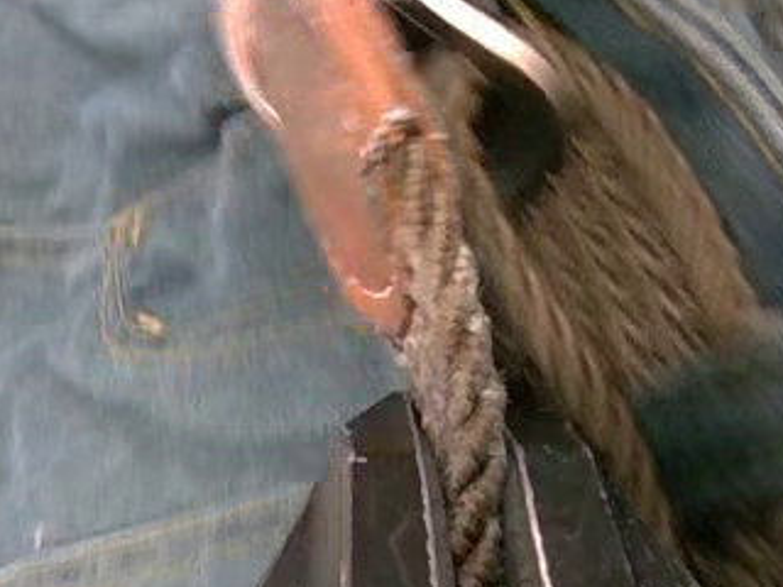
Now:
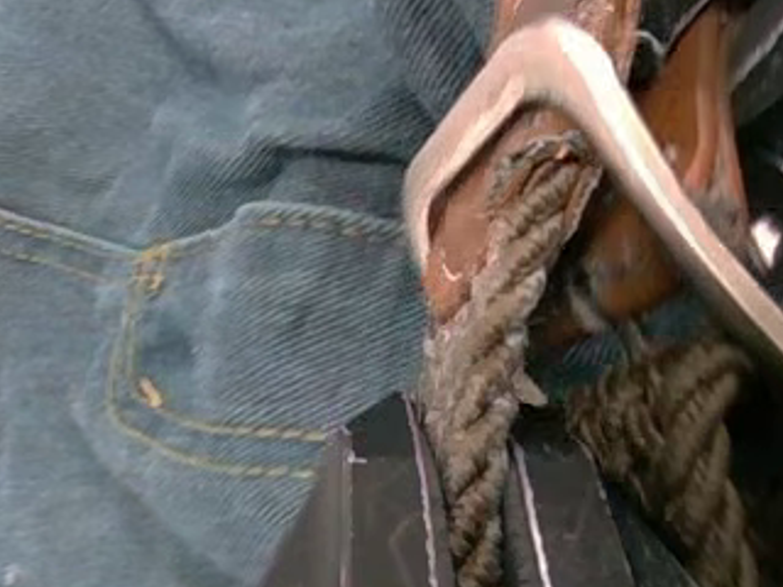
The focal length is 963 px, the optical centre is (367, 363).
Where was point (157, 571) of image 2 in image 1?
[172, 481]
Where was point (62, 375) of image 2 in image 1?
[49, 352]
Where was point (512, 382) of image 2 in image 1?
moved
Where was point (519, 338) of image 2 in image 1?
moved
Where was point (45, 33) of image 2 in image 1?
out of view
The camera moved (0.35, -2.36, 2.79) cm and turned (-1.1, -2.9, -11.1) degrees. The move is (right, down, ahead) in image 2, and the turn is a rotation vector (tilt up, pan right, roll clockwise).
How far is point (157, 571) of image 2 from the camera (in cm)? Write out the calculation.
Same point in image 1: (172, 481)
Lens distortion: small
With the camera's turn undone = (172, 481) rotated by (1.1, 2.9, 11.1) degrees = (205, 427)
Shift in y = 427 - 571 = -144 px
Pixels from centre = 427 - 363 = 64 px
Depth = (focal length * move down - pixels from centre * move ahead) / shift = (963 * (-2.36) - 64 * 2.79) / (-144) = (-2272.68 - 178.56) / (-144) = -2451.24 / (-144) = 17.0 cm
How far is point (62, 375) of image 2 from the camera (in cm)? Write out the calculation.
Same point in image 1: (49, 352)
Lens distortion: small
With the camera's turn undone = (49, 352) rotated by (1.1, 2.9, 11.1) degrees = (111, 278)
Shift in y = 278 - 375 = -97 px
Pixels from centre = 278 - 363 = -85 px
Depth = (focal length * move down - pixels from centre * move ahead) / shift = (963 * (-2.36) - (-85) * 2.79) / (-97) = (-2272.68 - (-237.15)) / (-97) = -2035.53 / (-97) = 21.0 cm
